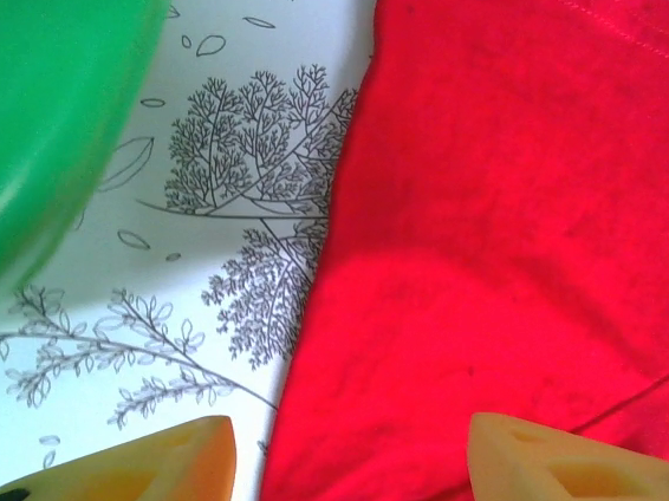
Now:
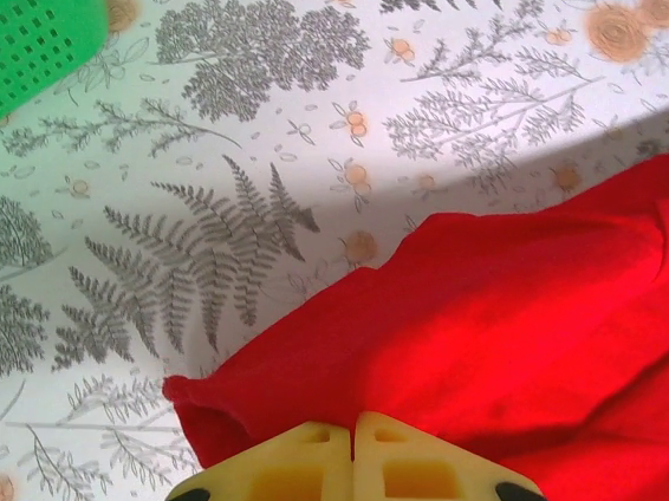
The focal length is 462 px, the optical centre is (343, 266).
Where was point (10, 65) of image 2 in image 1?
out of view
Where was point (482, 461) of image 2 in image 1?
on the gripper
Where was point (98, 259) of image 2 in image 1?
out of view
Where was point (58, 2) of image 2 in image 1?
out of view
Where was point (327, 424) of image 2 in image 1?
on the gripper
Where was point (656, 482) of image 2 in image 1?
out of view
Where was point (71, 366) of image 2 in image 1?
out of view
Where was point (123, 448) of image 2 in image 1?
out of view
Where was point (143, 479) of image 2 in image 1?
out of view
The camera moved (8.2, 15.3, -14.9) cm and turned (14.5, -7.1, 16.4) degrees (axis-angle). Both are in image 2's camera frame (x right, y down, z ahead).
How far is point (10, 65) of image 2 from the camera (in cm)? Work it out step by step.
In image 1: out of view, so can't triangulate
Estimated depth ≈ 22.4 cm
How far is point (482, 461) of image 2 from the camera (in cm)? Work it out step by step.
In image 1: it moves with the camera, so can't triangulate
Estimated depth ≈ 7.0 cm
